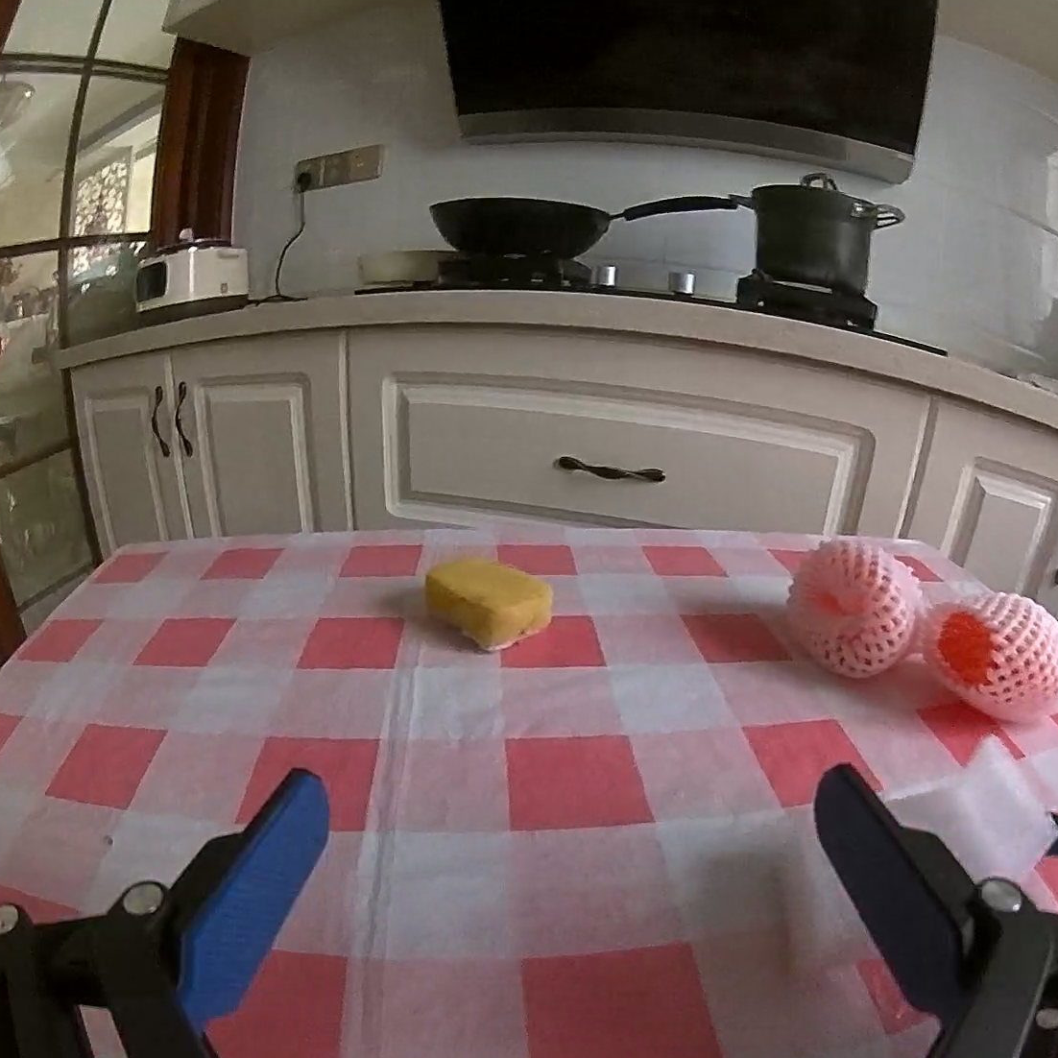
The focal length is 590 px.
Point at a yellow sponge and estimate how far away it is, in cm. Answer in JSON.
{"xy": [492, 602], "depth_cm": 31.6}
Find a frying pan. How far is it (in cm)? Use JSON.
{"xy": [476, 225], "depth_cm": 76.4}
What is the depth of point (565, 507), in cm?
74.5
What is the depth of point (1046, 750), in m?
0.264
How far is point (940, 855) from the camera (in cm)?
7.6
